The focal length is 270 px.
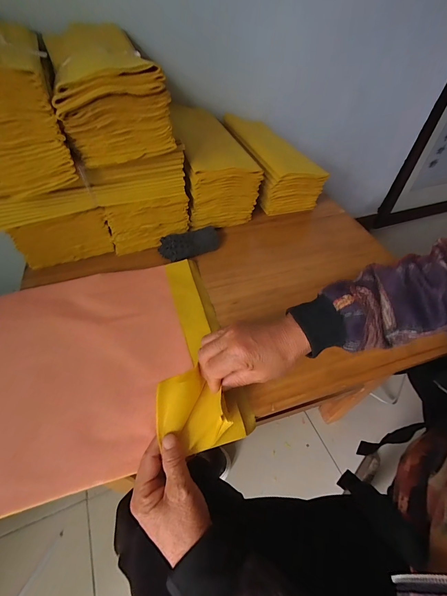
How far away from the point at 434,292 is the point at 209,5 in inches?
16.65

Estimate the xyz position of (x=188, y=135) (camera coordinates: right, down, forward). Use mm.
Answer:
(-68, -316, 525)

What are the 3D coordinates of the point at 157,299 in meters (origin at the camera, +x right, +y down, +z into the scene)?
(-0.105, 0.002, 0.427)

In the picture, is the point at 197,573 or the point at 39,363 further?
the point at 39,363

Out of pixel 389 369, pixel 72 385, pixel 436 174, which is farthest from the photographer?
pixel 436 174

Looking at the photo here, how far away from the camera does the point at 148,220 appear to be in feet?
1.585

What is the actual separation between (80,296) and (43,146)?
0.203 metres

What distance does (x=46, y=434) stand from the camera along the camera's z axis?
0.966 ft

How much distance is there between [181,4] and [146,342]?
0.472 m

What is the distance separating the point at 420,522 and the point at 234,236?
18.96 inches

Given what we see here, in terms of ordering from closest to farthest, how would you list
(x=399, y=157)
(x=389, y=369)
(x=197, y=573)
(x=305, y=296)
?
1. (x=197, y=573)
2. (x=389, y=369)
3. (x=305, y=296)
4. (x=399, y=157)

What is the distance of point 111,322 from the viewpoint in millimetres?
392

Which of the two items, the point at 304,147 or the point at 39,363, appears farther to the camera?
the point at 304,147

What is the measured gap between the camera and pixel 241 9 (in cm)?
28.6

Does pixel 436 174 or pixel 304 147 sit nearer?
pixel 304 147

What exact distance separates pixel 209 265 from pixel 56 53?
15.97 inches

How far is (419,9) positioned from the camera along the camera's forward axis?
0.565 meters

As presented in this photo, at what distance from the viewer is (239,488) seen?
65.1 centimetres

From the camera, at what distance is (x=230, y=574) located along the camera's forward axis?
226 mm

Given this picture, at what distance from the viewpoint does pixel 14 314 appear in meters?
0.389

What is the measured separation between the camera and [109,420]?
0.308 metres

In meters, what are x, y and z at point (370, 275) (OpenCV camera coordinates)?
(0.164, -0.025, 0.302)

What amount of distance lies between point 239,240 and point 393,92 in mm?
695
